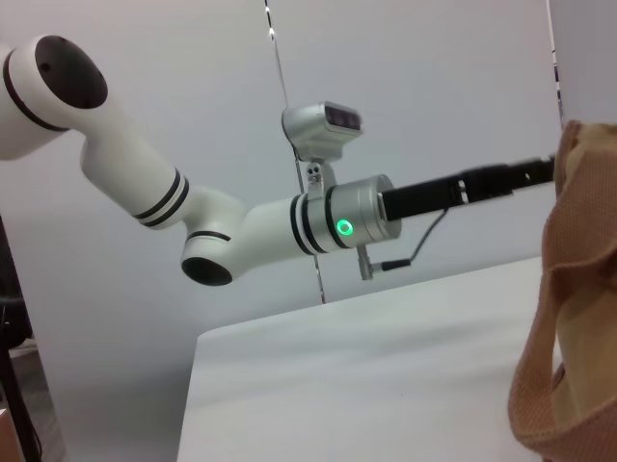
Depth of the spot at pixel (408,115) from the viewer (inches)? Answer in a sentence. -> From the viewpoint of this photo, the spot at pixel (408,115) is 33.5 inches away.
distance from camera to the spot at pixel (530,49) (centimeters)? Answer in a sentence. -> The spot at pixel (530,49) has a depth from the camera of 85.2 centimeters.
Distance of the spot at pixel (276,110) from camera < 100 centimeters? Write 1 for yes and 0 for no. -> 1
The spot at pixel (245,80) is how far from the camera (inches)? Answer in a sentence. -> The spot at pixel (245,80) lies at roughly 32.2 inches from the camera.
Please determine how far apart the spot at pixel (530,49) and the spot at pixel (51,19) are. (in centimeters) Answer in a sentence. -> Measured in 3D, the distance from the spot at pixel (530,49) to the spot at pixel (51,19) is 66.3 centimeters.
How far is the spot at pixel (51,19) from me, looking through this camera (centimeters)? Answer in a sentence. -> The z-distance from the camera to the spot at pixel (51,19) is 77.7 centimeters.
